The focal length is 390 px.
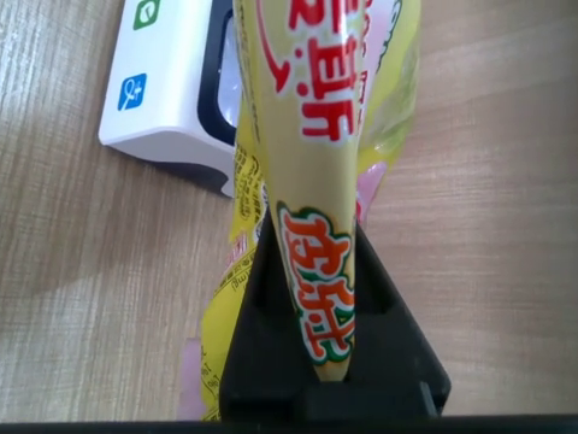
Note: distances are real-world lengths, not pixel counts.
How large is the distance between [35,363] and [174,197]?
0.11m

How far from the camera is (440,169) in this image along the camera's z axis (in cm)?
44.8

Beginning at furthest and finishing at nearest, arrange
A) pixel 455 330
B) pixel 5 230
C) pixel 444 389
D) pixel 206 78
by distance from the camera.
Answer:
1. pixel 455 330
2. pixel 206 78
3. pixel 5 230
4. pixel 444 389

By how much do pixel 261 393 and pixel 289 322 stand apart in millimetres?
16

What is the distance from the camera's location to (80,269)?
0.18 meters

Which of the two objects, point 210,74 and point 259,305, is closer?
point 259,305

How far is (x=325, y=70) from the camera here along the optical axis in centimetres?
4.4

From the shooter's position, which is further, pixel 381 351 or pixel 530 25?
pixel 530 25

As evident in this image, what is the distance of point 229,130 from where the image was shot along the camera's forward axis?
19.7cm

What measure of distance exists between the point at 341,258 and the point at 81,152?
166mm

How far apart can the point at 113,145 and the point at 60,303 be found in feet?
0.25

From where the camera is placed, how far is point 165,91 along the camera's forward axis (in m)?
0.17

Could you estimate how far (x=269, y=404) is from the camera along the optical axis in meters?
0.06

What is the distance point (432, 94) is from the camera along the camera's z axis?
474 mm

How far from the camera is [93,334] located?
0.589 ft

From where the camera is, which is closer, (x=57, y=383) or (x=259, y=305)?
(x=259, y=305)

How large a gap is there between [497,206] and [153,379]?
0.36 m

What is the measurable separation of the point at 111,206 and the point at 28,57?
0.07 m

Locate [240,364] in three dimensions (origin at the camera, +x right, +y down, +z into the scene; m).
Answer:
(-0.009, 0.026, 0.069)

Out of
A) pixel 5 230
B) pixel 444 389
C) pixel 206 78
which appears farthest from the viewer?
pixel 206 78

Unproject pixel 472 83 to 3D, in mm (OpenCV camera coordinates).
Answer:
(206, -150, 448)

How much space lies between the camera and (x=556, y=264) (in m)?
0.37

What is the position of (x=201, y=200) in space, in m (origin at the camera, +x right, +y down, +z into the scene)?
(-0.055, -0.010, 0.247)
